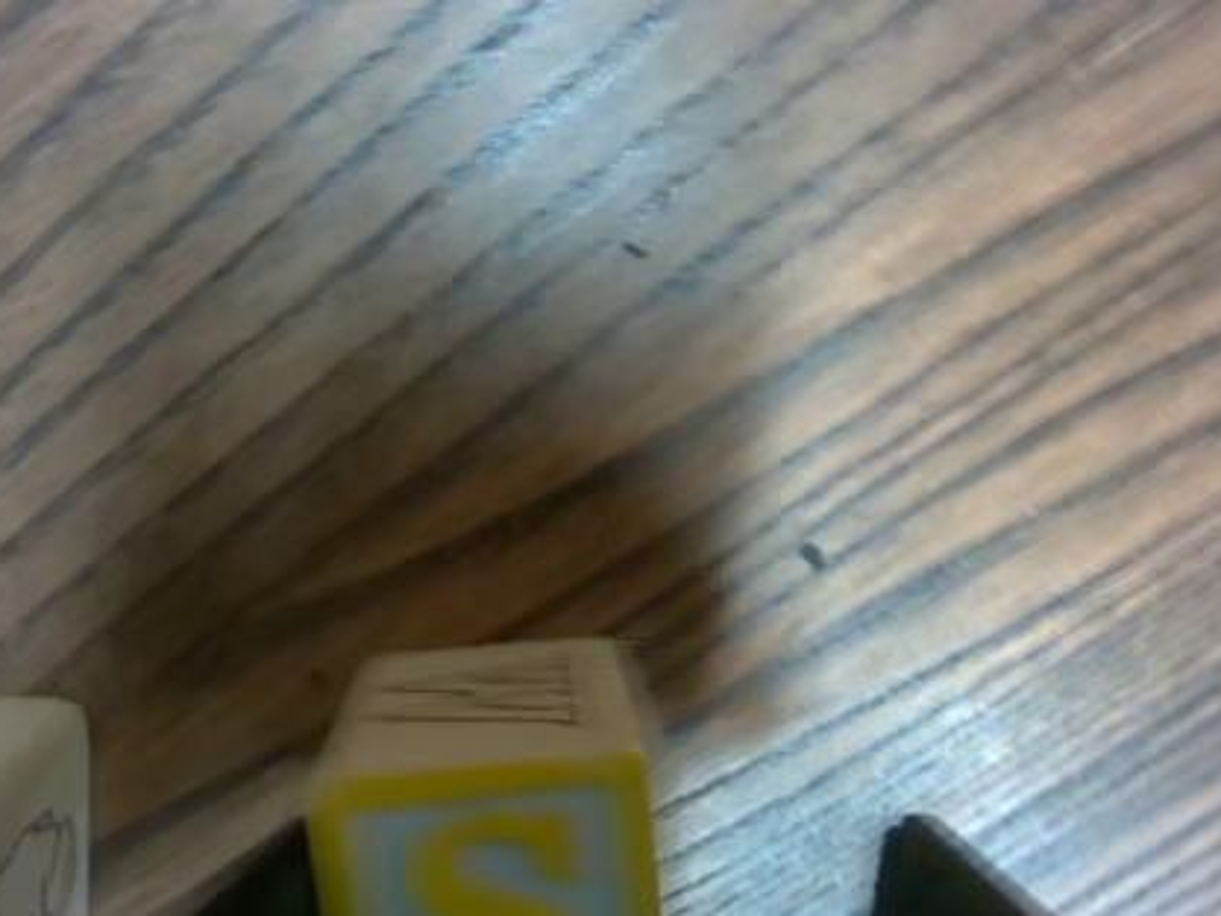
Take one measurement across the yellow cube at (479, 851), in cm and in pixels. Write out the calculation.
Physical size ≈ 2.8 cm
Opposite edges: (315, 862), (651, 840)
Size in pixels = √((651 − 315)² + (862 − 840)²) = 337 px
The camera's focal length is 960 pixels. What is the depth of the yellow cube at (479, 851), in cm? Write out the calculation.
Depth = focal length × physical size / size in pixels = 960 × 2.8 / 337 = 8.0 cm
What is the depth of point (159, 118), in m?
0.096
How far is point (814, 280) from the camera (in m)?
0.104
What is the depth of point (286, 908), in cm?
7.7
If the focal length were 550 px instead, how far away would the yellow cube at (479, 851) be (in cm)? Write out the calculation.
Depth = focal length × physical size / size in pixels = 550 × 2.8 / 337 = 4.6 cm
